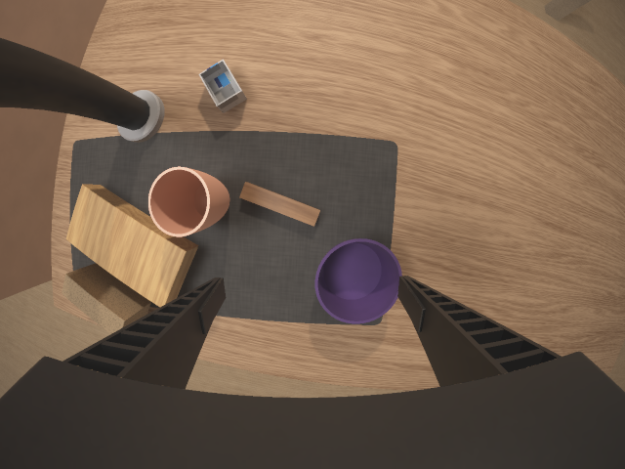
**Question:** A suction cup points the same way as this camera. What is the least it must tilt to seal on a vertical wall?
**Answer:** 83 deg.

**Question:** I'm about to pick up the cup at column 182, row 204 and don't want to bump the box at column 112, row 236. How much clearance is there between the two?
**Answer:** 3.6 centimeters.

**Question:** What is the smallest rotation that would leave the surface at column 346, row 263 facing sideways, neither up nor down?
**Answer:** 90 deg.

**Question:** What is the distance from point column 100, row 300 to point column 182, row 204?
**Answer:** 20.5 centimeters.

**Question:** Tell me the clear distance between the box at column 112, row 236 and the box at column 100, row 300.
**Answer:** 3.0 centimeters.

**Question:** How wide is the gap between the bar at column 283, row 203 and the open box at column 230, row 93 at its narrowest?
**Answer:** 11.9 centimeters.

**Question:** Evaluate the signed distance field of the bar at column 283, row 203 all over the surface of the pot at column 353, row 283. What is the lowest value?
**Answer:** 4.1 centimeters.

